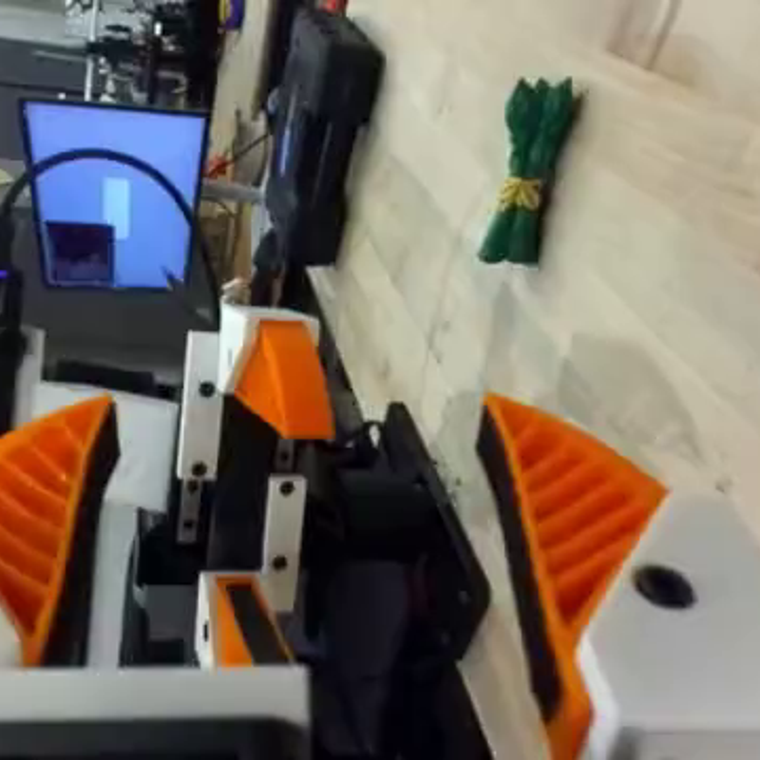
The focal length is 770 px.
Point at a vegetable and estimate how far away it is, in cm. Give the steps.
Location: (533, 136)
Edge pixels: (501, 262), (549, 81)
Apparent size = sqrt((549 - 501)^2 + (262 - 81)^2) = 187 px
True size ≈ 9.9 cm
Distance from the camera = focal length * true size / apparent size = 770 * 9.9 / 187 = 40.8 cm
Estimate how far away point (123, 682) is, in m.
0.119
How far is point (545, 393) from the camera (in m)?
0.421
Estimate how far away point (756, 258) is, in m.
0.288
